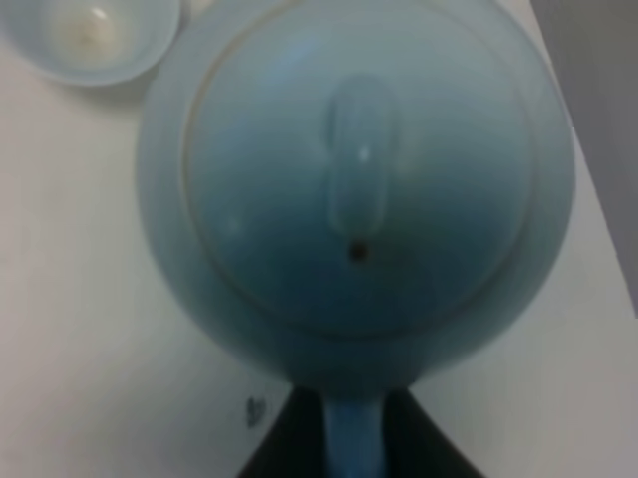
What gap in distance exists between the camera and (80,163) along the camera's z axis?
0.22 metres

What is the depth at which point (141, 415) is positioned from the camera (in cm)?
22.7

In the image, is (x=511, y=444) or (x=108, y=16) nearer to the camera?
(x=108, y=16)

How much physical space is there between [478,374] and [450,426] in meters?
0.03

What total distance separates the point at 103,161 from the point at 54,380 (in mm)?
80

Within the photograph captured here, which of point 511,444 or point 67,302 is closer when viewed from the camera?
point 67,302

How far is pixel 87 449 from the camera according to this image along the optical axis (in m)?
0.22

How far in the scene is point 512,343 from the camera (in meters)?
0.29

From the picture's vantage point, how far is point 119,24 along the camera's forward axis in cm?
22.4

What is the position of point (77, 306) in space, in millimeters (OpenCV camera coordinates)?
(-88, 24, 219)

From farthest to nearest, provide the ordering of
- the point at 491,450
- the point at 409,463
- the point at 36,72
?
the point at 491,450
the point at 36,72
the point at 409,463

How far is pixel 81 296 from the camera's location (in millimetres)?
220

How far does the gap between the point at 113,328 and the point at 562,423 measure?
8.59 inches

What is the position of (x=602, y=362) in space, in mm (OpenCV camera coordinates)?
(143, 62, 312)

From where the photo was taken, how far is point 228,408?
239mm

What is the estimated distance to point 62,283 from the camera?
0.715 feet

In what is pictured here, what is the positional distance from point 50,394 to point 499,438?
0.20 meters

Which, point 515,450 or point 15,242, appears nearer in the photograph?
point 15,242

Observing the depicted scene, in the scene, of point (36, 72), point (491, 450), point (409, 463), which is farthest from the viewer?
point (491, 450)

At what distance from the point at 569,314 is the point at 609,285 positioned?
0.096ft

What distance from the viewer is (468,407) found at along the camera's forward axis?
282mm

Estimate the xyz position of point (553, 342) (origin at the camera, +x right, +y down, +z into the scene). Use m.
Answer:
(0.114, 0.050, 0.301)

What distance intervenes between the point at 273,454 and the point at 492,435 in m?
0.22
